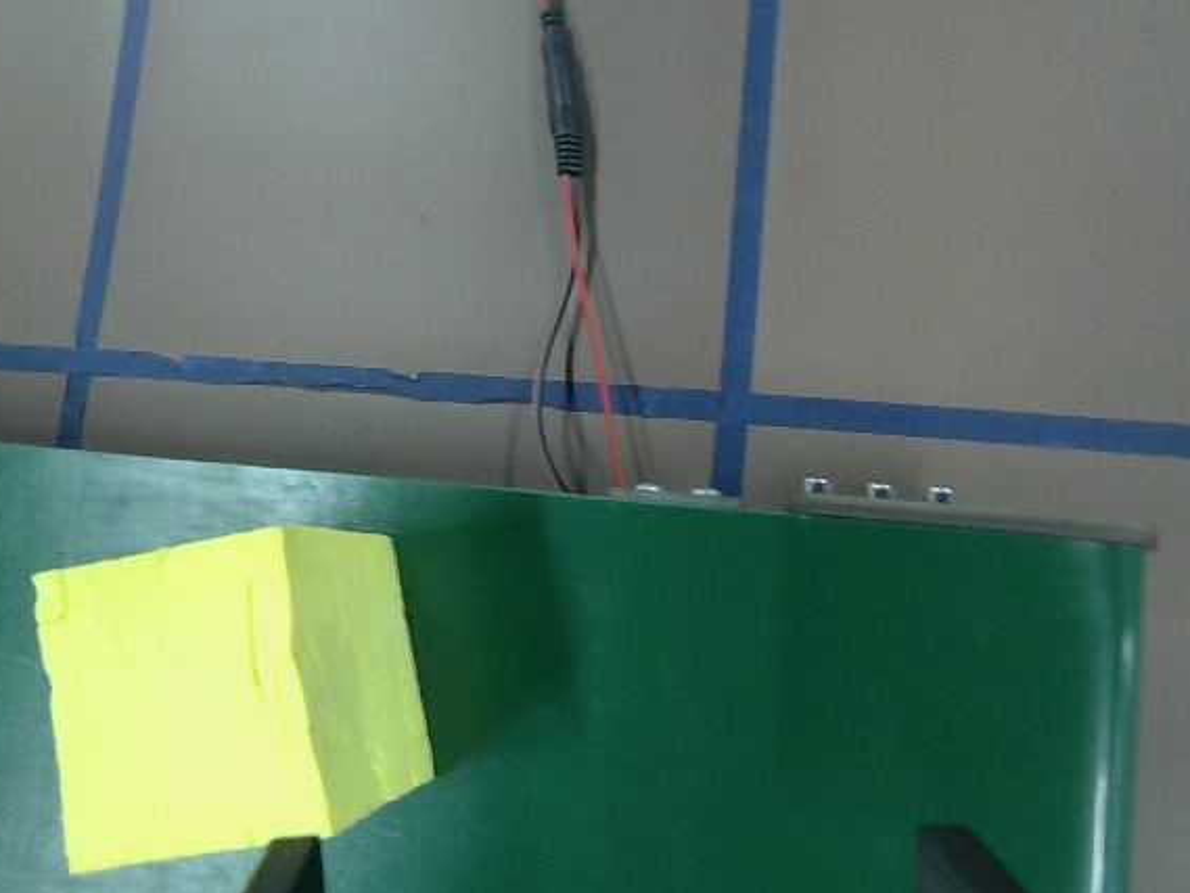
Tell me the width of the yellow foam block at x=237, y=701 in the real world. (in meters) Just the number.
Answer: 0.080
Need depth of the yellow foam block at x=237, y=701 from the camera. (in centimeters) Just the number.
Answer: 19.0
